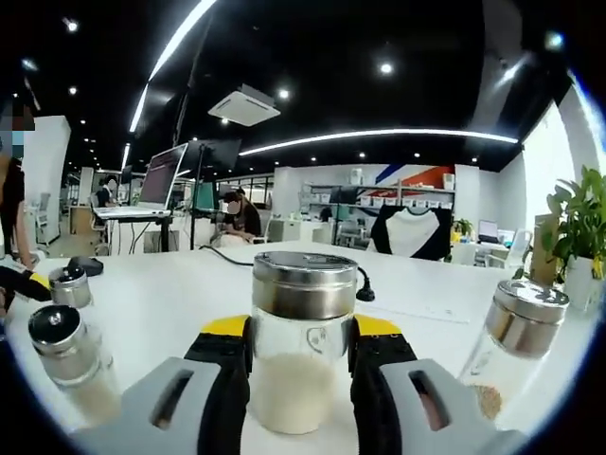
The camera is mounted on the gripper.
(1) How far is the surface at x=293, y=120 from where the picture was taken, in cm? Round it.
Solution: Roughly 386 centimetres
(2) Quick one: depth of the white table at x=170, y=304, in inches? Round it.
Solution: Roughly 9 inches
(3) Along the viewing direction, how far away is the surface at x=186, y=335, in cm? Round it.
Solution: Roughly 18 centimetres
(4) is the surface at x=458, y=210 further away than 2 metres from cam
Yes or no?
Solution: Yes
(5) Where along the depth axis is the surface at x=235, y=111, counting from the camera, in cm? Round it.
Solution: Roughly 277 centimetres
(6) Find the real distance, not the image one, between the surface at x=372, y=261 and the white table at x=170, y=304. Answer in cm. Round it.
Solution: Roughly 66 centimetres
